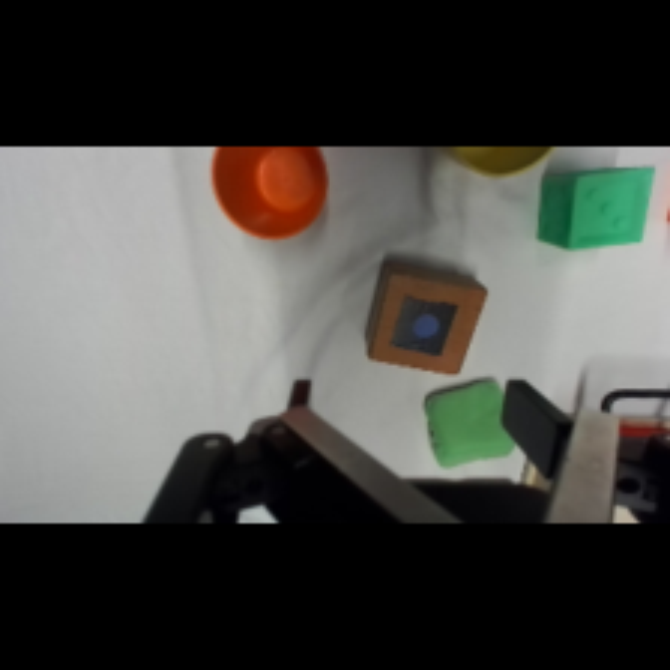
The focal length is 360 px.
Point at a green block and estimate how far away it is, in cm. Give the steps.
Position in the image: (605, 207)
Edge pixels: (594, 171), (599, 246)
Size in the image = sqrt((599 - 594)^2 + (246 - 171)^2) = 75 px
True size ≈ 5.7 cm
Depth = focal length * true size / size in the image = 360 * 5.7 / 75 = 27.4 cm
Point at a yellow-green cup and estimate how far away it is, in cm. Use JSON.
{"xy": [492, 163], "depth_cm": 28.8}
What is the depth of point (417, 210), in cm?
33.1
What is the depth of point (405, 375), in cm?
39.4
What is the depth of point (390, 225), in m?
0.336
